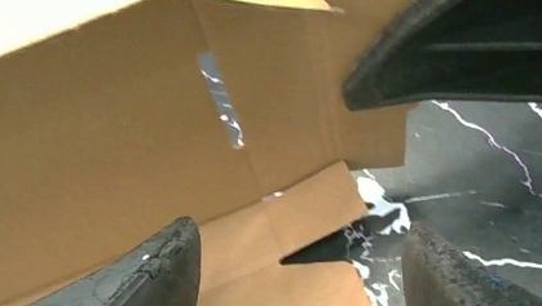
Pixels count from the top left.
How far does the spot at (461, 233) lie from the point of view of this shot in inches?
9.0
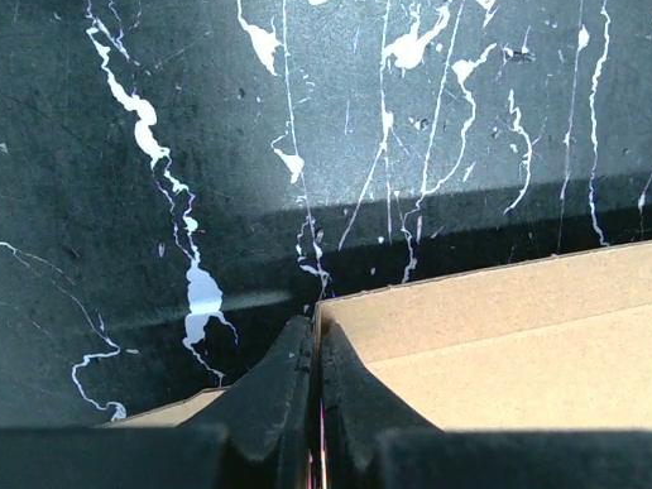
How far does the spot at (605, 416) lie from the point of view of this shot in inches?
8.5
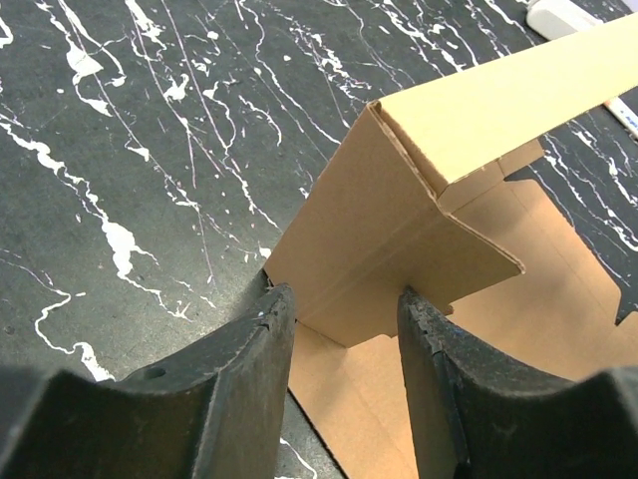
How far does the spot at (592, 69) lie from the point of view of this shot in inches?
5.8
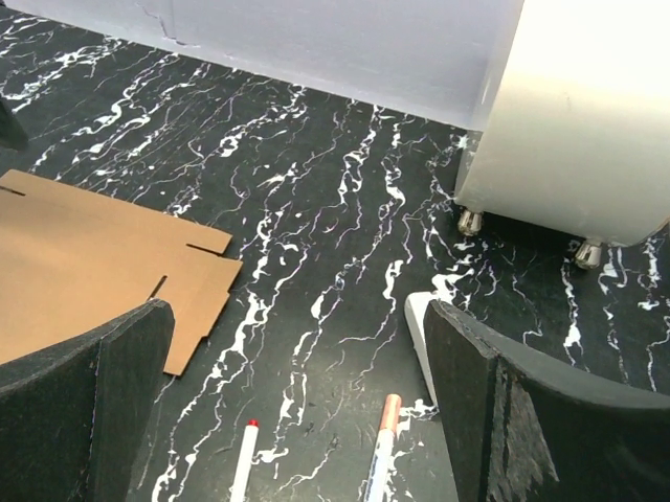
How far does the spot at (439, 132) lie from the point of view of this shot in inches?
25.0
